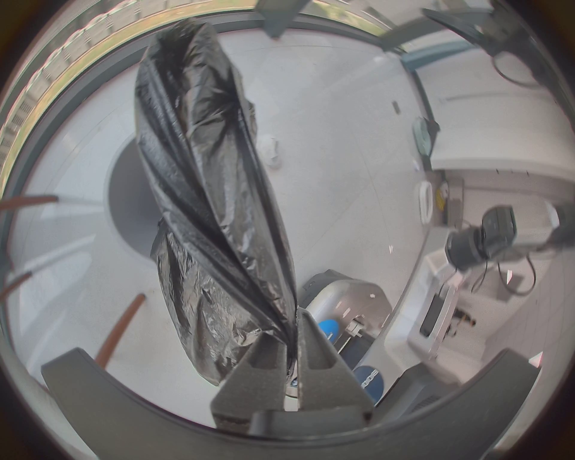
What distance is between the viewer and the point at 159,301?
1.178 ft

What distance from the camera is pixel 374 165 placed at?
2.615 ft

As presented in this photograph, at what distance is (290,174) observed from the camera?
53.3 cm

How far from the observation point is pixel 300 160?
1.789ft

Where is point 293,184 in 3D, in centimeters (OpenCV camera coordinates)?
(2.0, -16.2, 54.3)

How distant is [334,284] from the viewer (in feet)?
1.364

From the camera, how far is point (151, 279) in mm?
347

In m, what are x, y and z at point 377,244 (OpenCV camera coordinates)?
(0.567, 0.093, 0.899)

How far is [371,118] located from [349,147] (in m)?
0.352

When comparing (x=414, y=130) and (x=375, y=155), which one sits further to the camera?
(x=414, y=130)

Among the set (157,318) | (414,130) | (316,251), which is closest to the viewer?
(157,318)

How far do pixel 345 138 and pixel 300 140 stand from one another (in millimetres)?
273

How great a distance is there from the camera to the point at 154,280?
13.81 inches

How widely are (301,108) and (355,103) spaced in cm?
41.4

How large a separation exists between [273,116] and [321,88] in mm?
328

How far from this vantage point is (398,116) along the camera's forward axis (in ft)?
3.138

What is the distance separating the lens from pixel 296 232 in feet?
1.882

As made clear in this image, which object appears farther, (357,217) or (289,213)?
(357,217)

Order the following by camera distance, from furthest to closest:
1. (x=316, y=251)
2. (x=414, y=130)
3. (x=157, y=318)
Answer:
(x=414, y=130) > (x=316, y=251) > (x=157, y=318)

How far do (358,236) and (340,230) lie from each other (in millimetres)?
146

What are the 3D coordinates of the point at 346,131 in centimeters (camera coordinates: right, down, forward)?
(28.8, -47.9, 65.4)

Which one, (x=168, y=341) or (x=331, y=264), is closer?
(x=168, y=341)

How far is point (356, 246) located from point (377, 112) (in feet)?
2.914
